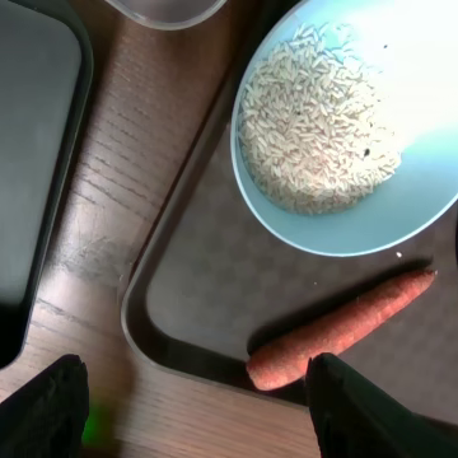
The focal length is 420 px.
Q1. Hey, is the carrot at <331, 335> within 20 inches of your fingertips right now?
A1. Yes.

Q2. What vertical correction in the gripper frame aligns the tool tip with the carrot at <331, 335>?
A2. Down 3.8 inches.

